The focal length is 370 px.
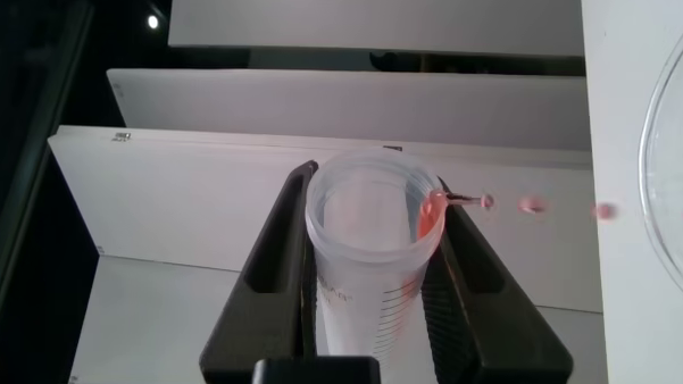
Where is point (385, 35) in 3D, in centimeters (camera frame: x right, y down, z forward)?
(16.3, -58.0, 136.7)

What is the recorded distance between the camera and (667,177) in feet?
0.757

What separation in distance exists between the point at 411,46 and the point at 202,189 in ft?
3.006

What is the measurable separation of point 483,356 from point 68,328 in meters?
2.935

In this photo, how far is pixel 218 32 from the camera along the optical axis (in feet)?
4.657

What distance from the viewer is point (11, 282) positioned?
222.6 cm

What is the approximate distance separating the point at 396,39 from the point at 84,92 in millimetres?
2132

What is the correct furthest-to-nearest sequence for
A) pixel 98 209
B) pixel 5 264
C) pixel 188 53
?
pixel 5 264 > pixel 188 53 > pixel 98 209

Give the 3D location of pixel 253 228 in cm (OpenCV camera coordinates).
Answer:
(-23.7, 10.0, 98.6)

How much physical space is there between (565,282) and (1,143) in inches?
112.47

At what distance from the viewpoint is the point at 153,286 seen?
1.125 m

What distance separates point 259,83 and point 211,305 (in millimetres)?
665

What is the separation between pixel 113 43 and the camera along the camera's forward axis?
2331mm

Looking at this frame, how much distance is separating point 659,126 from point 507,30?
126.8 cm

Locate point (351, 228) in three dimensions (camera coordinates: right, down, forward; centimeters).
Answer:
(0.3, 1.1, 10.6)

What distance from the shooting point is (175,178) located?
944 millimetres

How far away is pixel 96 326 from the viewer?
1.120 m

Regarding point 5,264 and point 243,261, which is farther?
point 5,264

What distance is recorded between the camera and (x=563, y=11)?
4.277ft

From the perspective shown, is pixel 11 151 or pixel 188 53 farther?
pixel 11 151

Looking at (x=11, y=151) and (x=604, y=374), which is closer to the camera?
(x=604, y=374)

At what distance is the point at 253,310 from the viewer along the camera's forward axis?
0.242 ft

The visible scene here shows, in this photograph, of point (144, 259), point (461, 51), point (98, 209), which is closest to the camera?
point (98, 209)
